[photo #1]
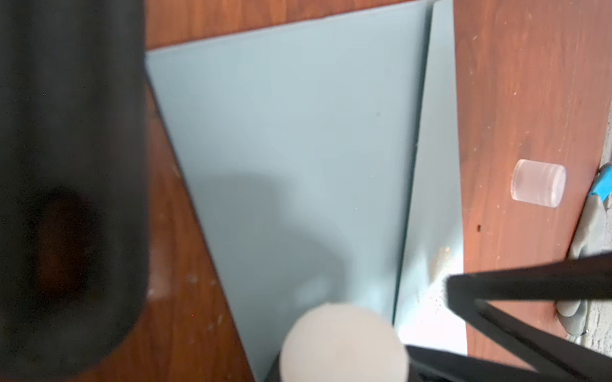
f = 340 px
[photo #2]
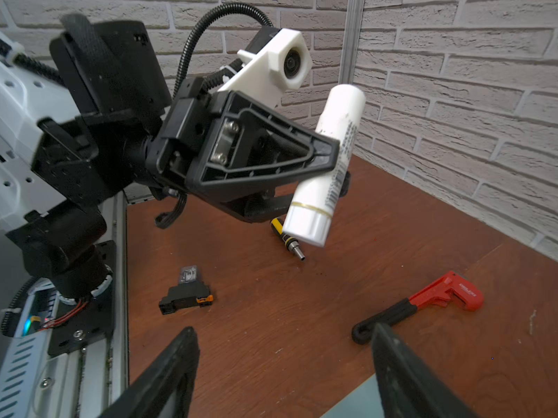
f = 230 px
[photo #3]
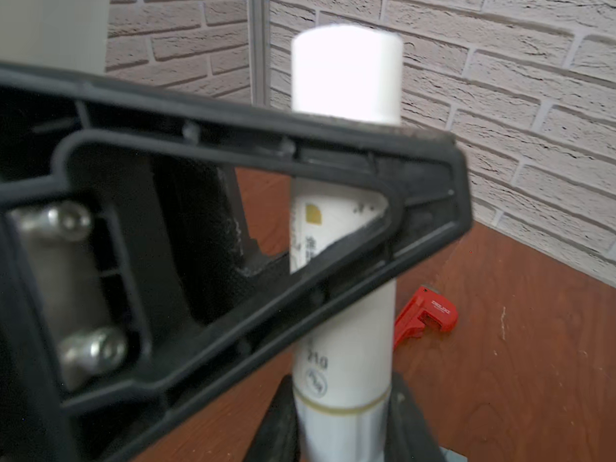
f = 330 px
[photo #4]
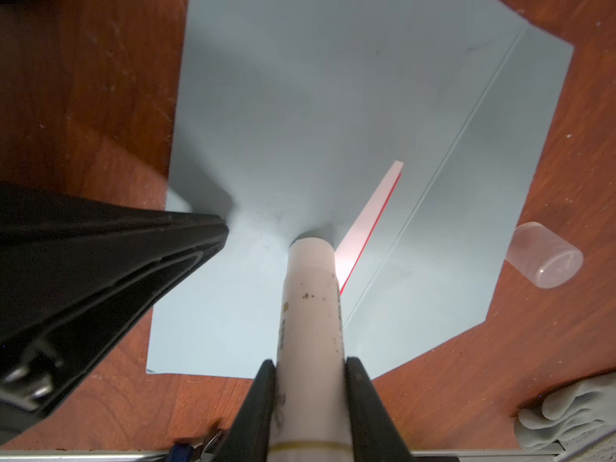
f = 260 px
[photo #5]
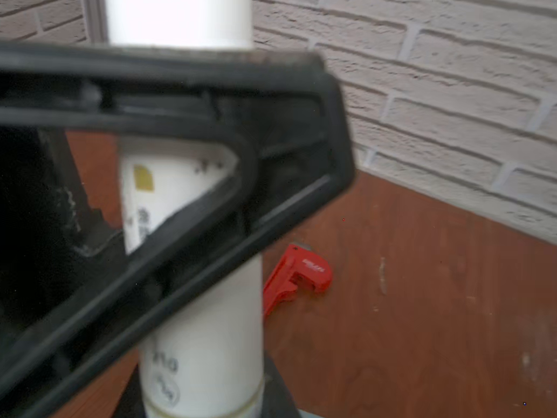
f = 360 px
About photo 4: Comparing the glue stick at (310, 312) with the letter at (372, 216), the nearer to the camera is the glue stick.
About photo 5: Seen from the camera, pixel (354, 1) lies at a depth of 53.1 centimetres.
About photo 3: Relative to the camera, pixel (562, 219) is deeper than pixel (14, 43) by 43.8 centimetres.
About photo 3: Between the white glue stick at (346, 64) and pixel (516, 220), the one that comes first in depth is the white glue stick at (346, 64).
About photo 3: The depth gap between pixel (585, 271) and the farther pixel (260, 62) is 26.7 centimetres.
